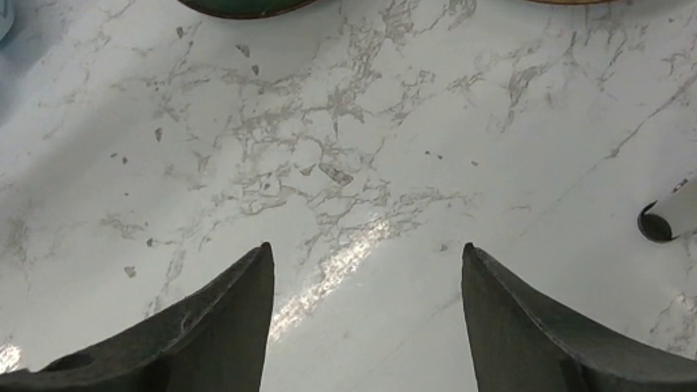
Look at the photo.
State the lateral offset of the dark teal plate at column 251, row 4 with respect to the gripper tips. A rough figure will do. 0.08 m to the left
How far should the end effector advance along its axis to be level with the dark teal plate at column 251, row 4? A rough figure will do. Approx. 0.27 m
